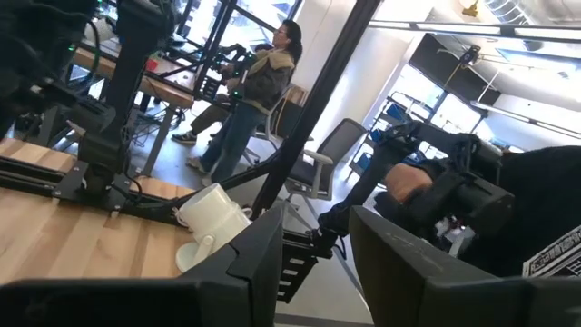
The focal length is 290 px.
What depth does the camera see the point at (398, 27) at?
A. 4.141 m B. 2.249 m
A. 4.141 m
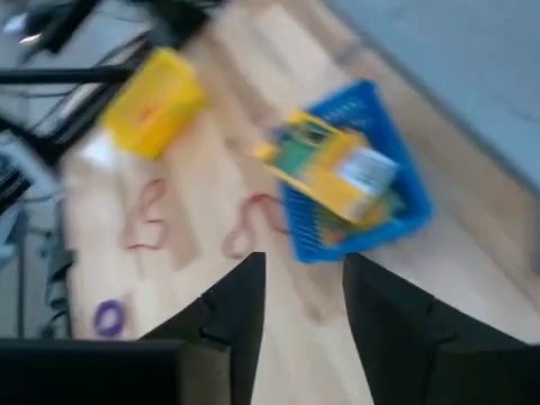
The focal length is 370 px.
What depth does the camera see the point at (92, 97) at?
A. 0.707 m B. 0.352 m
A. 0.707 m
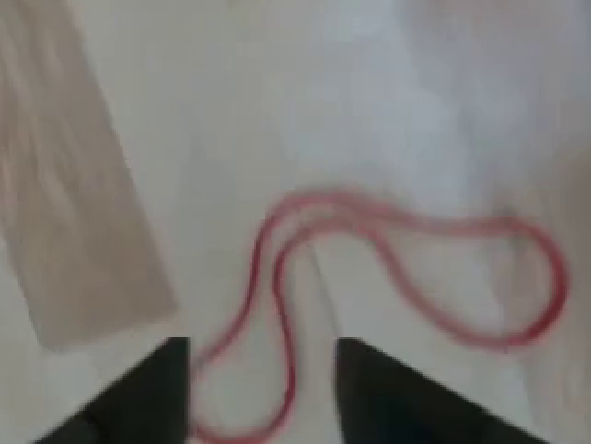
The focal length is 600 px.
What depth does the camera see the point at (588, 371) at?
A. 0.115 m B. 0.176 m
B. 0.176 m
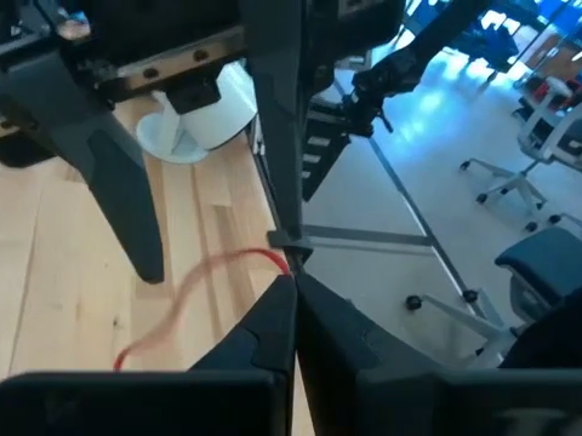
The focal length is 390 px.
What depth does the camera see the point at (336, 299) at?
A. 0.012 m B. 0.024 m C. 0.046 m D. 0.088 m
D. 0.088 m
